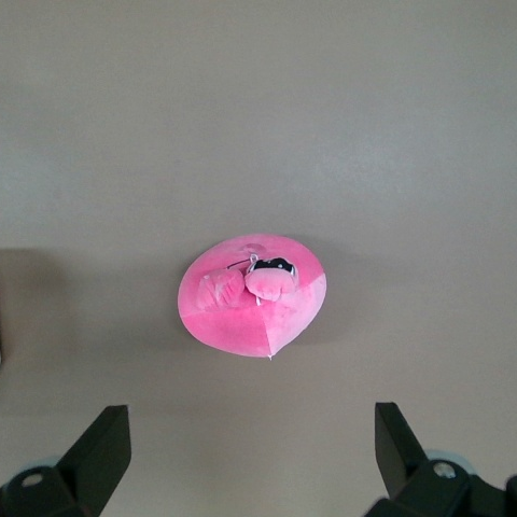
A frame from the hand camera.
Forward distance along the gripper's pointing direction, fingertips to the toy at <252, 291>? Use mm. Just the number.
275
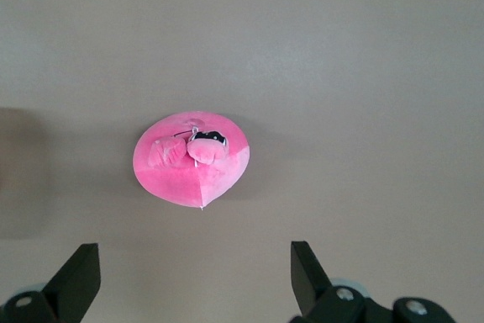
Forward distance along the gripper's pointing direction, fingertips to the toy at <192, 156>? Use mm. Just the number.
278
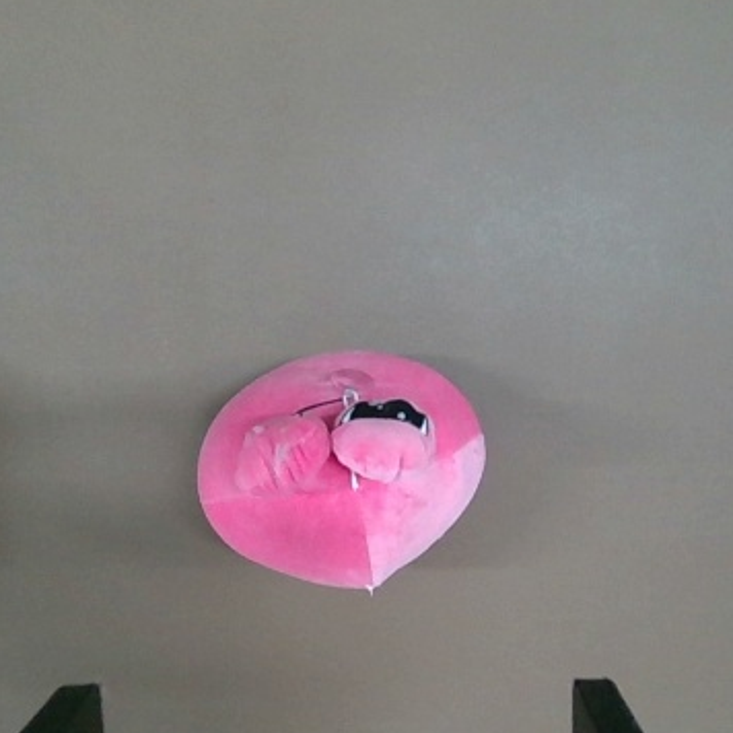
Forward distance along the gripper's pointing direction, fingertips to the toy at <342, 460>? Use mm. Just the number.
271
